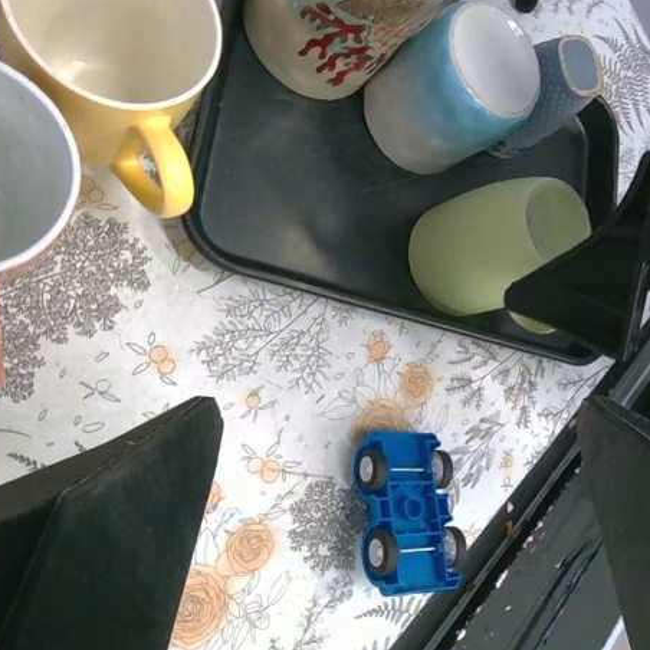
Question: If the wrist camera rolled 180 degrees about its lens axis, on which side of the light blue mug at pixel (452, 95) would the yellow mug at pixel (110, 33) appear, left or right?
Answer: right

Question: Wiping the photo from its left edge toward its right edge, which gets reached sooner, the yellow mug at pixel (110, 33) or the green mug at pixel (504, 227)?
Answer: the yellow mug

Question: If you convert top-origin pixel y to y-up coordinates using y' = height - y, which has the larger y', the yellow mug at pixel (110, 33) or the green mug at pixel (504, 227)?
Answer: the yellow mug

